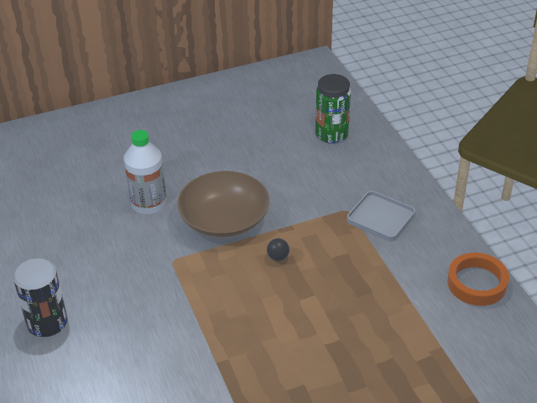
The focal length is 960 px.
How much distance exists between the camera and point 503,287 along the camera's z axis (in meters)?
1.574

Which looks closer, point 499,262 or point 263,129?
point 499,262

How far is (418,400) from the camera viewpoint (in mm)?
1441

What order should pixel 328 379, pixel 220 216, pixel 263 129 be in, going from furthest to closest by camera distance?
pixel 263 129, pixel 220 216, pixel 328 379

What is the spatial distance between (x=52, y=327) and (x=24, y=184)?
0.393 metres

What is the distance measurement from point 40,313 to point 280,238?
0.420m

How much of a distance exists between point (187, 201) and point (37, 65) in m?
0.446

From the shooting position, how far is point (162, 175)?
1723 millimetres

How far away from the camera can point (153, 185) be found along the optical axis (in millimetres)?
1711

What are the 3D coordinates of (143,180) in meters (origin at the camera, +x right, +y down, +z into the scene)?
(-0.221, -0.038, 1.697)

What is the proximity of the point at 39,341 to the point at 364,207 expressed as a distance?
2.040ft

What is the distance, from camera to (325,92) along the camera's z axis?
1.816 m

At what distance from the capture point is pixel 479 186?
3.083m

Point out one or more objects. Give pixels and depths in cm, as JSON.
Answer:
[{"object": "can", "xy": [40, 297], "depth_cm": 147.6}]

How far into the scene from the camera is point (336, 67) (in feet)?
6.855

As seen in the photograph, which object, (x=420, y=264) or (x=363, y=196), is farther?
(x=363, y=196)

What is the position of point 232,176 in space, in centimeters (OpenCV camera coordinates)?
(-6.8, -4.6, 177.4)

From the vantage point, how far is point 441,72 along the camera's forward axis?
355.6 centimetres
